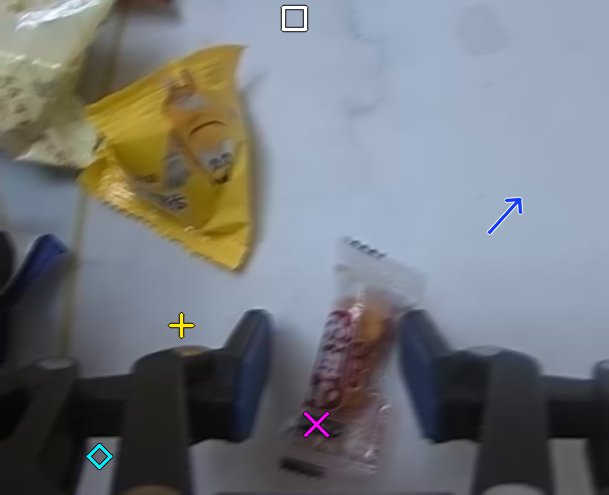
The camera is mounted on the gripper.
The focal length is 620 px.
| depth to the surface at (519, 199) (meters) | 0.176 |
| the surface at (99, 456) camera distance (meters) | 0.163 |
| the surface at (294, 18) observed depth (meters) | 0.203 |
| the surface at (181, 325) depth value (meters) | 0.183 |
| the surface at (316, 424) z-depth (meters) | 0.165 |
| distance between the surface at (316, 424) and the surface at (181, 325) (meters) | 0.051 |
